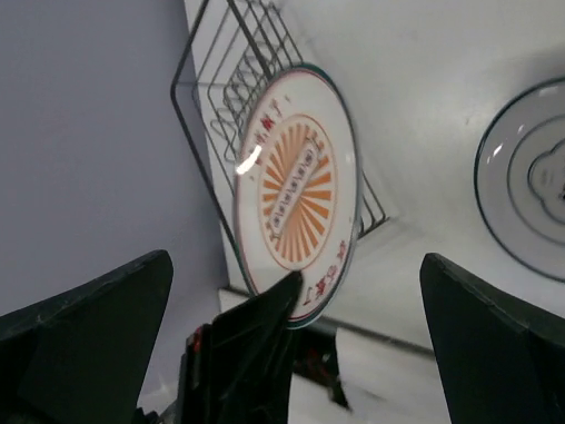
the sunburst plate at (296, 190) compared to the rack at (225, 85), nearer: sunburst plate
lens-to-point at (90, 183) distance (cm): 85.2
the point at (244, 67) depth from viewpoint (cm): 74.7
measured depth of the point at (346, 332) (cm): 65.8
